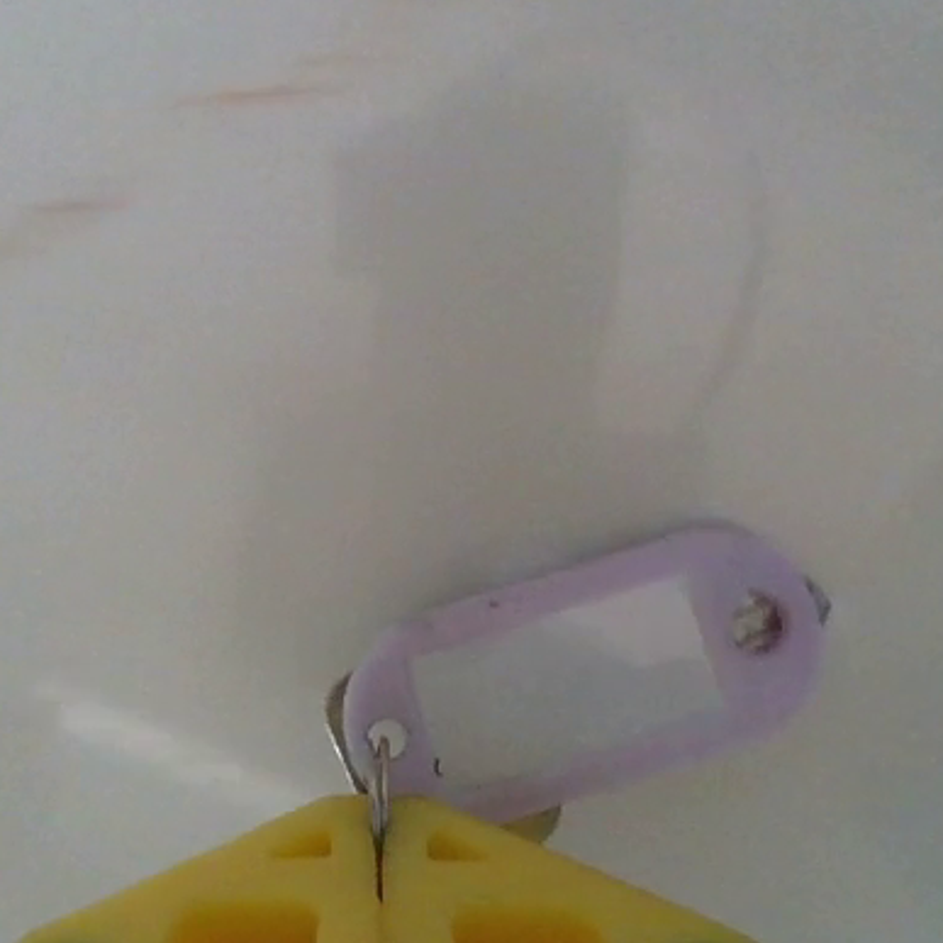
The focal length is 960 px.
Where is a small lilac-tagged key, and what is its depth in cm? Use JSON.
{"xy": [607, 671], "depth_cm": 10.2}
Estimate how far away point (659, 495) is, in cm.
10.0
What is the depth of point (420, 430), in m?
0.10
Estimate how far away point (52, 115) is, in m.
0.10
